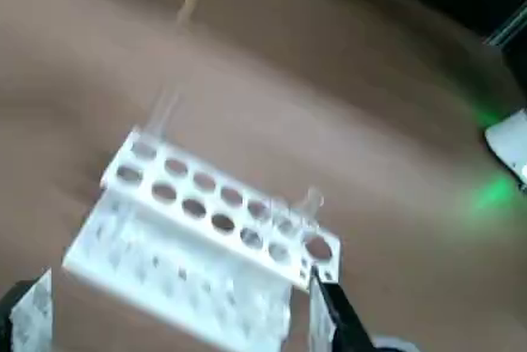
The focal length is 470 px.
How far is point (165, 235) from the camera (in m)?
0.45
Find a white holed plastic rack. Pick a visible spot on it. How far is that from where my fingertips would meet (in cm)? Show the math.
Where the fingertips would meet: at (181, 289), depth: about 15.6 cm
White holed plastic rack: at (189, 244), depth: about 45.1 cm
Ahead = object depth - fingertip depth = 45.1 - 15.6 = 29.5 cm
Right of the fingertips: about -0.8 cm
Down from the fingertips: about 5.3 cm
Distance = sqrt(ahead^2 + right^2 + down^2) = sqrt(29.5^2 + (-0.8)^2 + 5.3^2) = 30.0 cm
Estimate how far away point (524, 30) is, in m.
1.39
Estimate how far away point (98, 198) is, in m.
0.48
